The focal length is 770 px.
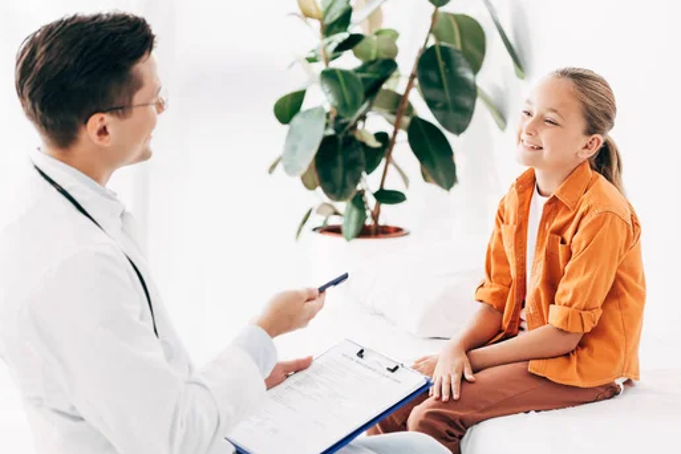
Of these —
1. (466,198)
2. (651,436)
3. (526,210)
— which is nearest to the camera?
(651,436)

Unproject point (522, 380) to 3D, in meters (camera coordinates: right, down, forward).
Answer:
(0.35, 0.30, 1.49)

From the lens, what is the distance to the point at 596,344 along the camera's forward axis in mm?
1475

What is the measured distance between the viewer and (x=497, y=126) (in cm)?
270

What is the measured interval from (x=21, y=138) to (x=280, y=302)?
5.35 feet

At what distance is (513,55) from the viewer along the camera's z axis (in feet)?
7.94

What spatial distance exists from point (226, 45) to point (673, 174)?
5.46 ft

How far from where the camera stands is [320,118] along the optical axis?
2464 millimetres

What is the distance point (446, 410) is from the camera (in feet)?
4.87

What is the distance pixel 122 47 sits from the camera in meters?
0.98

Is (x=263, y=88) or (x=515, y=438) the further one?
(x=263, y=88)

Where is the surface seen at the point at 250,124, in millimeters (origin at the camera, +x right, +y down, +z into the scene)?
(-345, -393, 2932)

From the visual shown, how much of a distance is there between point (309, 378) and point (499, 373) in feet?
1.39

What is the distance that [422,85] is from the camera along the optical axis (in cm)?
248

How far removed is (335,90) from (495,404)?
1210mm

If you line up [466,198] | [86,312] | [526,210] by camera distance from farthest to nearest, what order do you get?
[466,198]
[526,210]
[86,312]

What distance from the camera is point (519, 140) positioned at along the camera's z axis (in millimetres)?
1583

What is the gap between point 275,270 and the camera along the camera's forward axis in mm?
3069

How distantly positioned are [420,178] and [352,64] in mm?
518

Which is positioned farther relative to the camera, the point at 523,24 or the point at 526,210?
the point at 523,24

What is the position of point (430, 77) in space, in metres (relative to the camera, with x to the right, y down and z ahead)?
(0.29, -0.48, 2.47)

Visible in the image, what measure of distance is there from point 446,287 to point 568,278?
522mm

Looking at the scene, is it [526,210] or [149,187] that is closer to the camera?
[526,210]
